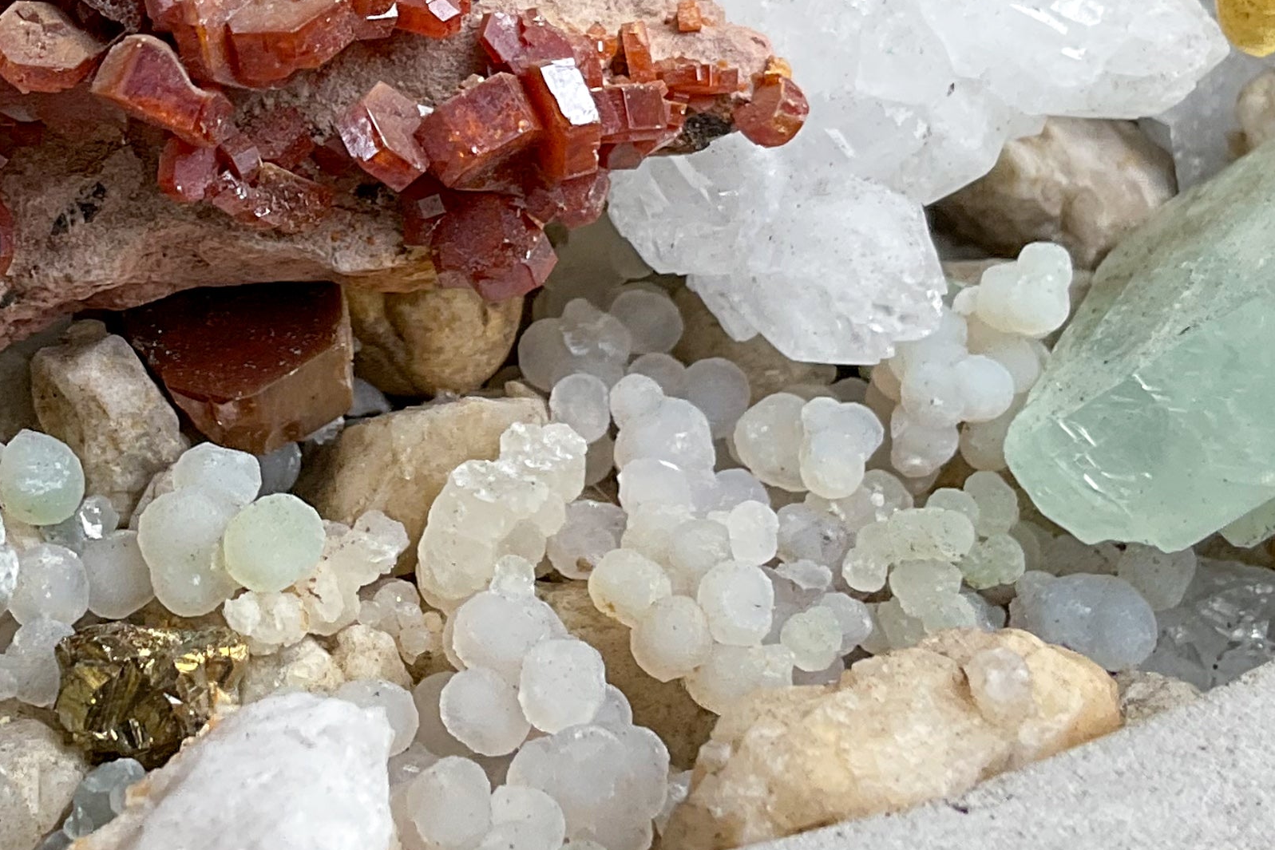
Is the gap between the camera and the surface at x=1015, y=43 smaller than 29cm? Reply YES or NO.
YES.
Would you say the clear quartz crystal near x=893, y=107 lies more than 40cm from where the camera is? Reply YES or NO.
NO.
distance from the clear quartz crystal near x=893, y=107 to the vanadinite crystal cluster near x=213, y=29 in cm?
Approximately 4.3cm.
Kindly provide the distance between the surface at x=674, y=70 and the tan pebble near x=883, y=741. Report lengths in cm.
Approximately 3.7cm.
how far away is the vanadinite crystal cluster near x=213, y=29 from the camera in this shot
Report lengths in cm.
Approximately 15.5cm.
How far is the surface at x=1015, y=43 away from the surface at x=783, y=482 in cm?
Approximately 2.9cm.
Find the distance between the tan pebble near x=883, y=741 and the camera. Report lengths in cm.
Approximately 14.5cm.
